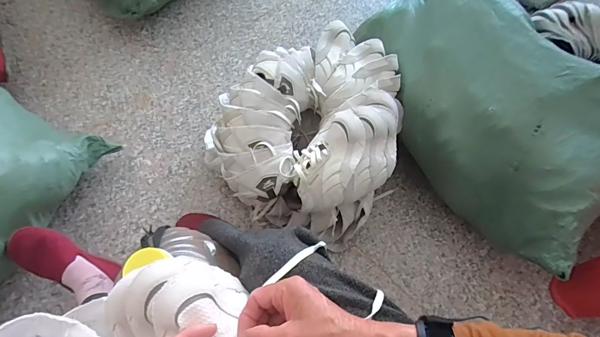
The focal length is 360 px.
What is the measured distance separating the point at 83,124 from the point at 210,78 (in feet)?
1.215

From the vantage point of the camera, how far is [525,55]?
673mm

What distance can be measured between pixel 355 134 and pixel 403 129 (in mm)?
216

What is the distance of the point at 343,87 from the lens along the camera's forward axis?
0.752 metres

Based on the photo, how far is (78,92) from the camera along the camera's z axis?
103.9cm

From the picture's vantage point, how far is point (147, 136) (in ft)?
3.226

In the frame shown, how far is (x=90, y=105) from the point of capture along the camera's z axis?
102.3 centimetres

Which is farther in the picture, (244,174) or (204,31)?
(204,31)

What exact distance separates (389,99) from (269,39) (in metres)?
0.573

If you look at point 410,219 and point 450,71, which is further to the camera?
point 410,219

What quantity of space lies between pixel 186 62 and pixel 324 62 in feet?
1.680

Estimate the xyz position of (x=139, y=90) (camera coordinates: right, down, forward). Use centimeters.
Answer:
(-46.4, -22.6, 104.6)

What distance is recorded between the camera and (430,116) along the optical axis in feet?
2.404

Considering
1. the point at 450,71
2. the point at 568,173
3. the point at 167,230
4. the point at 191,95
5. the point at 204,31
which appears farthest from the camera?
the point at 204,31

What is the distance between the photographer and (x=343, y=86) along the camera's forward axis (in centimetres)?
75.3

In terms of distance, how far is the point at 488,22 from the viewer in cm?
71.3

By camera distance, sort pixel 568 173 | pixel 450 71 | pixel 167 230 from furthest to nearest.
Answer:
pixel 450 71 > pixel 568 173 > pixel 167 230

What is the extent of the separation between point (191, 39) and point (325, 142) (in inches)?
27.46

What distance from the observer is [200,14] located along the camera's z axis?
1174mm

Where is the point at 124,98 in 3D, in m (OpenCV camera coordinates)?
(-0.501, -0.201, 1.034)

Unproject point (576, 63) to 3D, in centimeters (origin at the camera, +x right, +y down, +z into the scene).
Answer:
(50.7, -19.3, 66.4)

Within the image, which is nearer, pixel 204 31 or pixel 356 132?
pixel 356 132

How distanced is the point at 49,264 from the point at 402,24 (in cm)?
89.6
